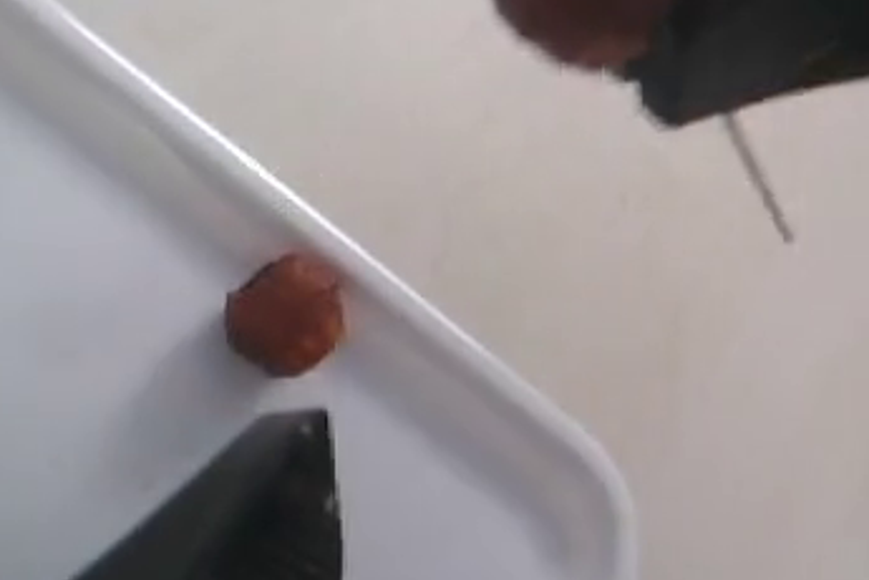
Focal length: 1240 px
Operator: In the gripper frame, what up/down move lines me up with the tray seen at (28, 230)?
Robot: down 2.9 cm
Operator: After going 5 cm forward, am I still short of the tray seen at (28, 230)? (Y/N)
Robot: Y
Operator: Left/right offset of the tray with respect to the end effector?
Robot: left 11.6 cm
